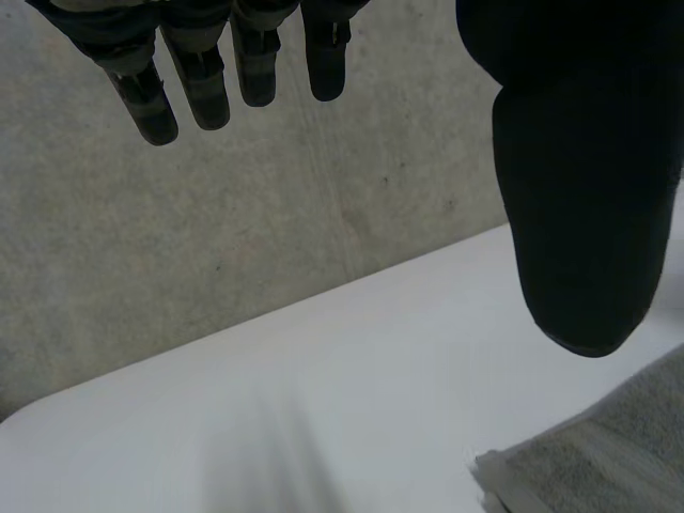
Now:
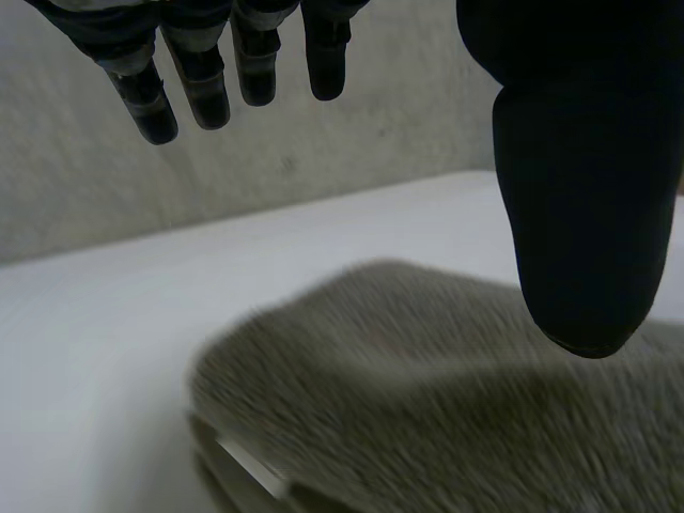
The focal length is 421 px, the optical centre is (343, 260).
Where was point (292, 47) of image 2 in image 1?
[446, 98]
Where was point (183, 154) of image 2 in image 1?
[360, 212]
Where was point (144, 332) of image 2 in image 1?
[391, 393]
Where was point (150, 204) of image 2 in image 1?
[336, 260]
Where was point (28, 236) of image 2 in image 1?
[250, 299]
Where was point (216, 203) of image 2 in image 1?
[389, 250]
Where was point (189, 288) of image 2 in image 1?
[405, 344]
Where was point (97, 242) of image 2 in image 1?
[299, 297]
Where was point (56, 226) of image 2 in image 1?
[268, 287]
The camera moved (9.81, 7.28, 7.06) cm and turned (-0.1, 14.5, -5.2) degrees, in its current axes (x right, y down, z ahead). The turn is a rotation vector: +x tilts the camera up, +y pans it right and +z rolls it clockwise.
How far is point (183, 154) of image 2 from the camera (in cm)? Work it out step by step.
In image 1: (360, 212)
Lens distortion: small
Without the rotation = (360, 212) rotated by (0.1, -14.5, 5.2) degrees = (257, 207)
Disparity in x = 257 - 183 = 74 px
Pixels from centre = 257 - 343 = -86 px
Depth = (focal length * move right - pixels from centre * move ahead) / disparity = (421 * 9.81 - (-86) * 7.06) / 74 = (4130.01 - (-607.16)) / 74 = 4737.17 / 74 = 64.0 cm
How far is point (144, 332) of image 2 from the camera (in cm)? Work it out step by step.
In image 1: (391, 393)
Lens distortion: small
Without the rotation = (391, 393) rotated by (0.1, -14.5, 5.2) degrees = (272, 392)
Disparity in x = 272 - 144 = 128 px
Pixels from centre = 272 - 343 = -71 px
Depth = (focal length * move right - pixels from centre * move ahead) / disparity = (421 * 9.81 - (-71) * 7.06) / 128 = (4130.01 - (-501.26)) / 128 = 4631.27 / 128 = 36.2 cm
